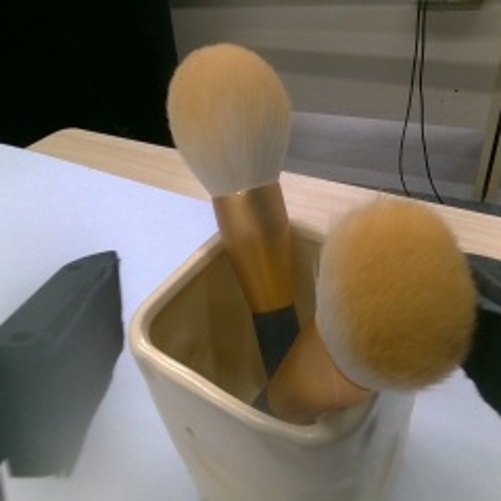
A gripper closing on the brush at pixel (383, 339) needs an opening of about 27 mm.
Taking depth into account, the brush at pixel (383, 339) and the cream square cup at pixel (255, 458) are 71 mm apart.
